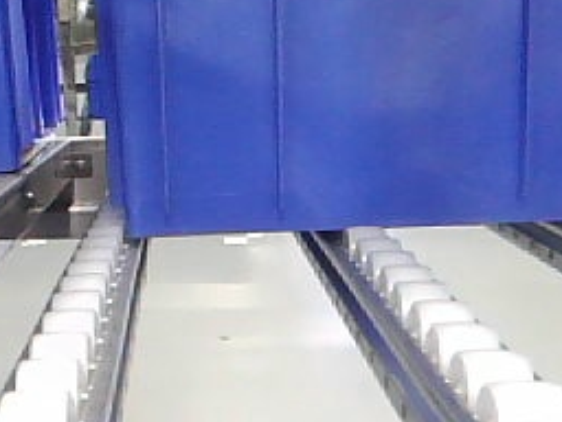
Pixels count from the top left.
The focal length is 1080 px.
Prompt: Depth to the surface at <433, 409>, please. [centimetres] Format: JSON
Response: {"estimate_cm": 41.2}

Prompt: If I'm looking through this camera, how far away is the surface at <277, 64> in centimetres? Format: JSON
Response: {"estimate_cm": 62.8}

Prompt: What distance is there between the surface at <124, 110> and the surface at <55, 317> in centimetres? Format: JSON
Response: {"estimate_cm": 22.3}

